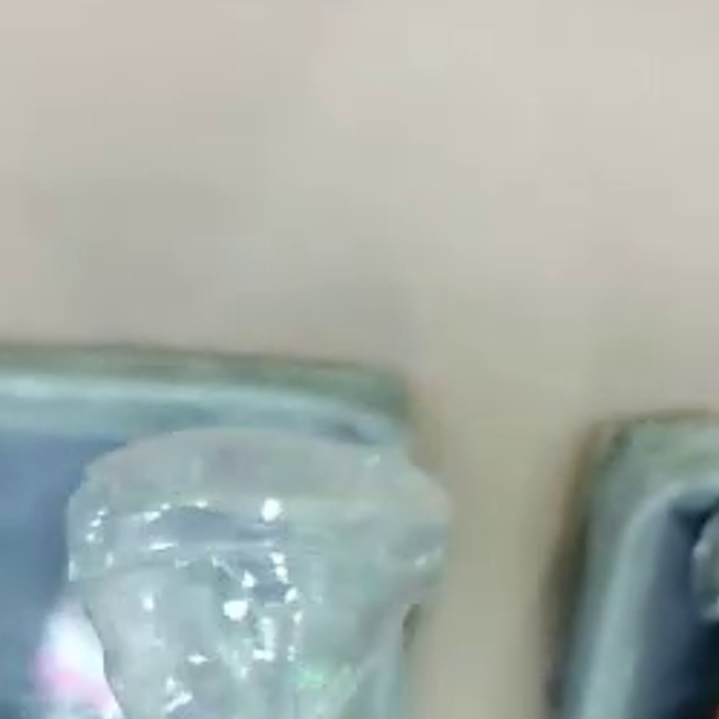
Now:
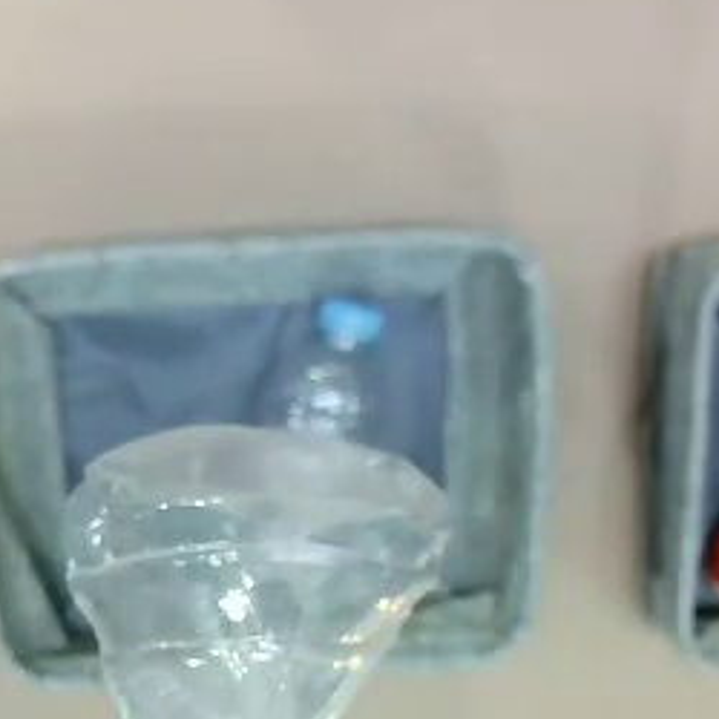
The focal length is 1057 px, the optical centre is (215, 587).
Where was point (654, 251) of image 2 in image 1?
[595, 427]
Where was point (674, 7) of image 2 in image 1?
[674, 104]
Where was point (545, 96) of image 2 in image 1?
[480, 209]
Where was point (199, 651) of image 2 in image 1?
moved
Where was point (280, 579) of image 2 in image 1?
moved
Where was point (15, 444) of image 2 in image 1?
out of view
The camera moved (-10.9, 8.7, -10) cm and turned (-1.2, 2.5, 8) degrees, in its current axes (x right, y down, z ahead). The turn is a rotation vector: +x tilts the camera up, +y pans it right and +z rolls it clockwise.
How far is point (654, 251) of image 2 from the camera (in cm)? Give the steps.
In image 1: (595, 427)
Lens distortion: too large to triangulate
Depth by eye: about 53.0 cm
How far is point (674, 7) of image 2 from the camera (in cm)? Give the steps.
In image 1: (674, 104)
Lens distortion: too large to triangulate
Depth by eye: about 48.1 cm
